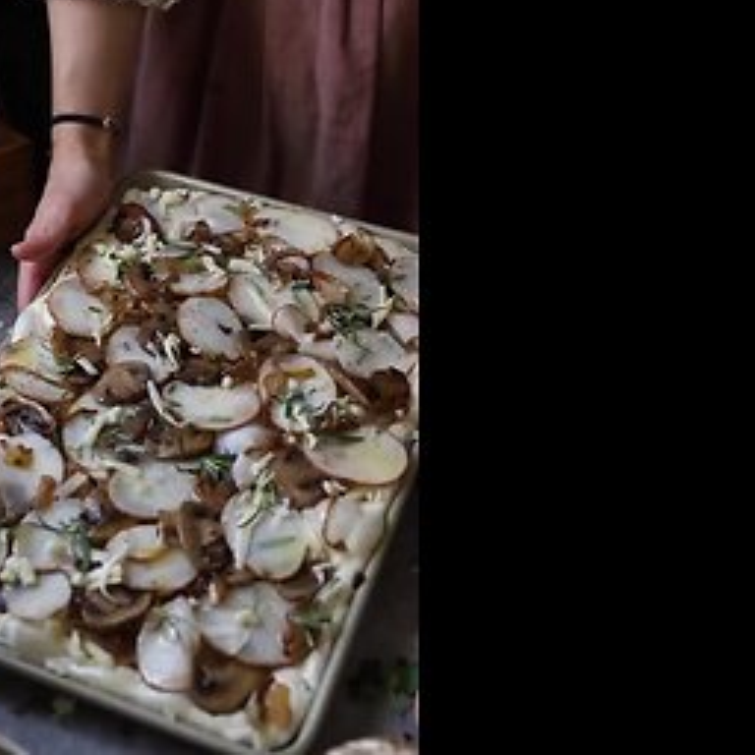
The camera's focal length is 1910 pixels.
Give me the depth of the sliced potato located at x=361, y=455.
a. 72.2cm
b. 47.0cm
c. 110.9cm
c
